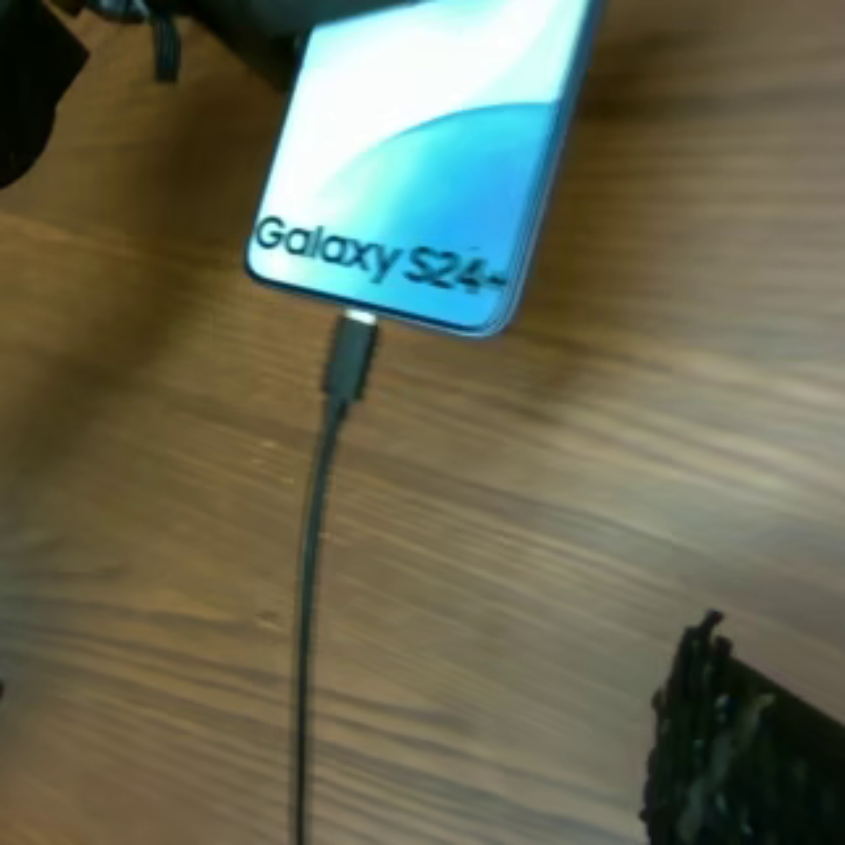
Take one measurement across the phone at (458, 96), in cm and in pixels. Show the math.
Real size: about 7.1 cm
Edges: (306, 52), (566, 127)
Size in pixels = sqrt((566 - 306)^2 + (127 - 52)^2) = 271 px
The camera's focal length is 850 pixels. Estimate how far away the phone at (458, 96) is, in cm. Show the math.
Depth = focal length * real size / size in pixels = 850 * 7.1 / 271 = 22.3 cm
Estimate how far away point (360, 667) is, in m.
0.36
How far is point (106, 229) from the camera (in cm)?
46.8
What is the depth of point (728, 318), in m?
0.31
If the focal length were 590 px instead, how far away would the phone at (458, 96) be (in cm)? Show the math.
Depth = focal length * real size / size in pixels = 590 * 7.1 / 271 = 15.5 cm
